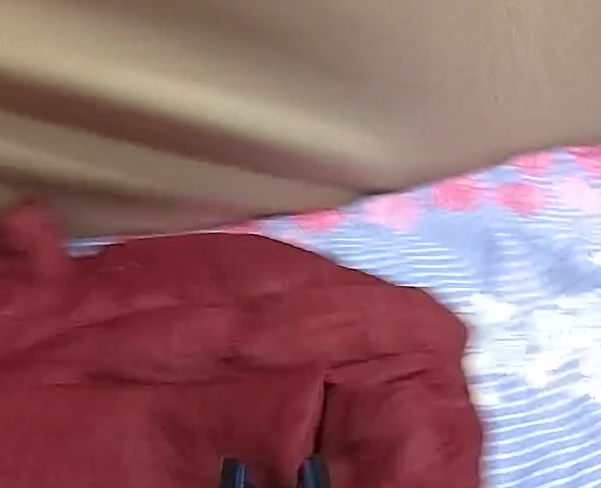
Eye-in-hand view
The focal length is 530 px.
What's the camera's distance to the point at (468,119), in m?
0.312 meters or so.
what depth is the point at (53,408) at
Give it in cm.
Close to 20.2 centimeters.
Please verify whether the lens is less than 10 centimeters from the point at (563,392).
No.
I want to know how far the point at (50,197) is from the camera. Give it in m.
Around 0.310 meters.
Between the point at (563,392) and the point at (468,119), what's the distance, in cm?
~17.2 centimeters
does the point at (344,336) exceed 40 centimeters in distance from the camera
No.
